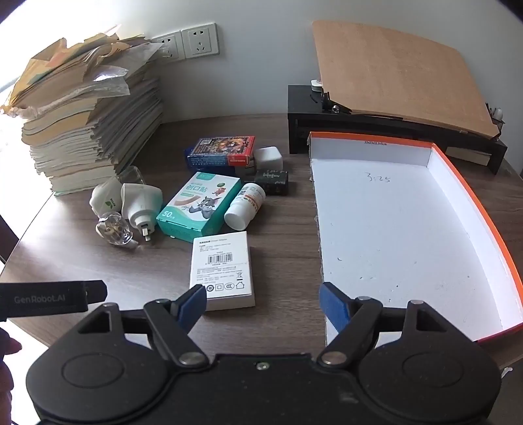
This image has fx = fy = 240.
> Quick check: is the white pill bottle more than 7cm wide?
No.
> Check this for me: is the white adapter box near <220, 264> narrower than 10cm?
Yes.
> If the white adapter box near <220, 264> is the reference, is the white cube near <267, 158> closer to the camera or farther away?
Farther.
